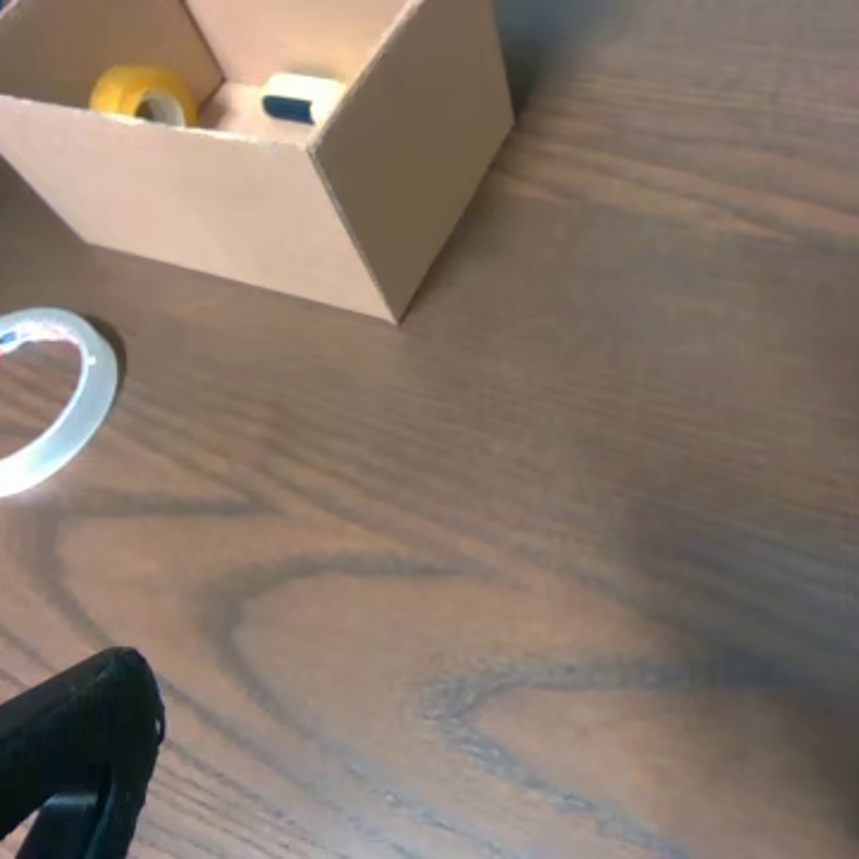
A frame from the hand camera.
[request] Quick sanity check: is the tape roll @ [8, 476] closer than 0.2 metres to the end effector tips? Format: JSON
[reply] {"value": false}
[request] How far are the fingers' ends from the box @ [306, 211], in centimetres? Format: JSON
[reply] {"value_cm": 24}
